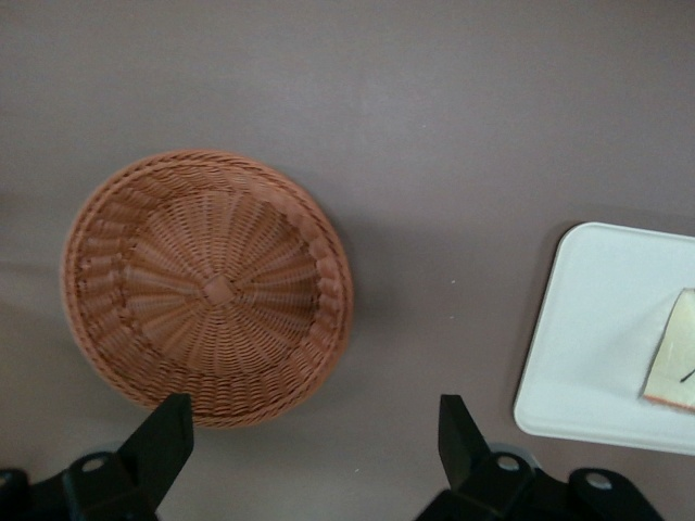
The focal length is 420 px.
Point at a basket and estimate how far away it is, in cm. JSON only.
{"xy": [209, 282], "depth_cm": 46.4}
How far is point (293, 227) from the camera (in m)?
0.45
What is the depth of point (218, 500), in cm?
55.1
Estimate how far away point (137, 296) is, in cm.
47.0
